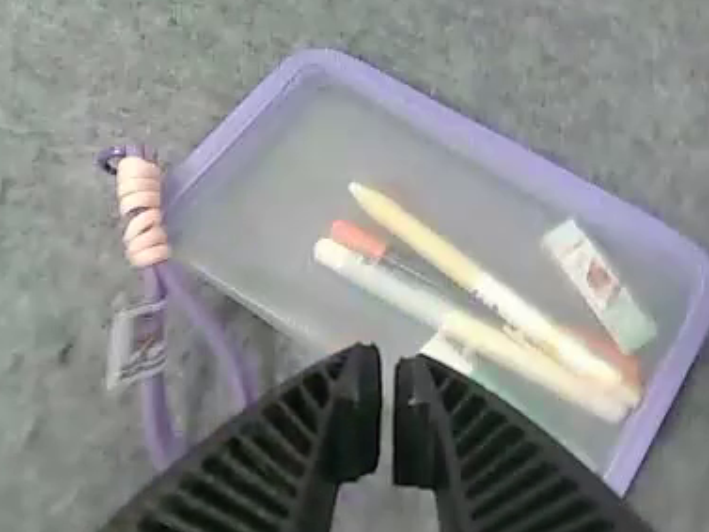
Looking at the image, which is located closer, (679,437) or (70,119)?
(679,437)

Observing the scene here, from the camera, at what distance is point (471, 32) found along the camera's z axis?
1.279 ft

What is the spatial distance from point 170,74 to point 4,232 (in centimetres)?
9.7

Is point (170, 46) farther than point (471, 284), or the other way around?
point (170, 46)

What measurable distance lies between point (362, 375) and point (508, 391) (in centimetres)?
23.4

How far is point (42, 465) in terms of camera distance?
34.9cm

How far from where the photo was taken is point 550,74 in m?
0.381

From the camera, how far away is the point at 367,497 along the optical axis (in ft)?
1.098

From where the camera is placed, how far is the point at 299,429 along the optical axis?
4.23 inches

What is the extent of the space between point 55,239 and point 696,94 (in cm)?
28.9

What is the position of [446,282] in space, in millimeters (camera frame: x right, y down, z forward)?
(39, 7, 358)

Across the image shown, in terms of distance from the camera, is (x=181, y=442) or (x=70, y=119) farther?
(x=70, y=119)

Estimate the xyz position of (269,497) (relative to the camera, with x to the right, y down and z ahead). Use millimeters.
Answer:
(-9, 26, 98)

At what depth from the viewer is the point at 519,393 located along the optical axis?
0.340 metres

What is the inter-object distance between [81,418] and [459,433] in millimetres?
273

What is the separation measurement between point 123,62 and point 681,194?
0.257 meters

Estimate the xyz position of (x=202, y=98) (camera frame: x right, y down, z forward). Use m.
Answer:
(-0.068, -0.075, 0.390)

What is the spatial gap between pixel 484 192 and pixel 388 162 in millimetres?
45

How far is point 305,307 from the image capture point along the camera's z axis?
358 mm

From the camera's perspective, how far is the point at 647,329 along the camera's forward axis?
343 millimetres

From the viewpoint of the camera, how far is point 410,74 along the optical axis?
386 mm
